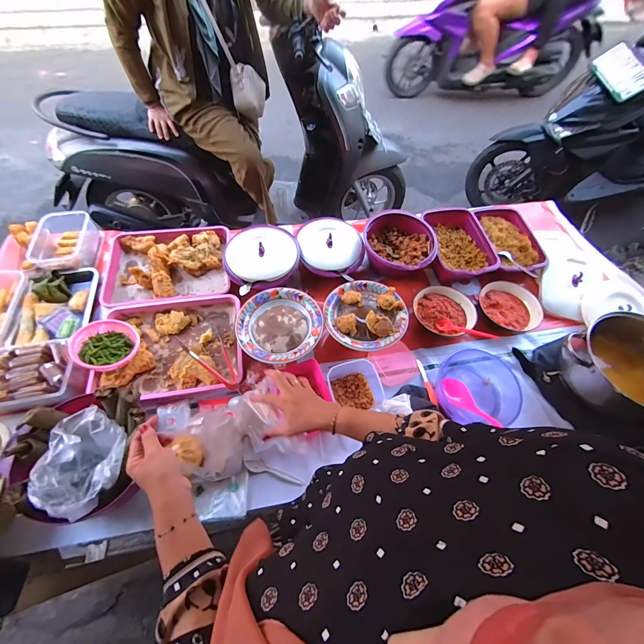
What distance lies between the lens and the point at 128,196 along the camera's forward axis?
1507 millimetres

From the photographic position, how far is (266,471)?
26.18 inches

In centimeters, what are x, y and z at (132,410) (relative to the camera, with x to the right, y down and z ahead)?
(-37.0, 17.3, 58.5)

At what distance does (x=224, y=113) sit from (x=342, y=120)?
1.512 feet

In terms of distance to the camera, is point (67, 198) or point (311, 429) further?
point (67, 198)

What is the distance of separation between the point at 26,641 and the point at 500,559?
1801 millimetres

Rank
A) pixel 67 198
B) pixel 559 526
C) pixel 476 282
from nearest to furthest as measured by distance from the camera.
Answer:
pixel 559 526, pixel 476 282, pixel 67 198

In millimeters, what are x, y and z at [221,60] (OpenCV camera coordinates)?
(-360, -936, 1073)

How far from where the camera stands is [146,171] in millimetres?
1303

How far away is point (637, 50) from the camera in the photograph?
142.1 centimetres

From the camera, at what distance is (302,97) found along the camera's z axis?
1228mm

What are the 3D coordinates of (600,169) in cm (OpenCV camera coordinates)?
(156.9, -85.9, 168.7)

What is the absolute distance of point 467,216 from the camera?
100.2 centimetres

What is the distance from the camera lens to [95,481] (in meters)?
0.549

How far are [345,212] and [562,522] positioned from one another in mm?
1771

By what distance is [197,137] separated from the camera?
1.175 m

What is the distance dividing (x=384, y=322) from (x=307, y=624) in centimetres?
62.2

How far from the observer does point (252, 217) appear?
4.934ft

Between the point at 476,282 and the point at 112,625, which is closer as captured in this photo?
the point at 476,282

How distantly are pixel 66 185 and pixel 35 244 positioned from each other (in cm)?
68.4

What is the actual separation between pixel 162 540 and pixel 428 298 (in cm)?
80.1

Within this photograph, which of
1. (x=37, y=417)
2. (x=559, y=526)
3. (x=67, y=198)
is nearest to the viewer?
(x=559, y=526)
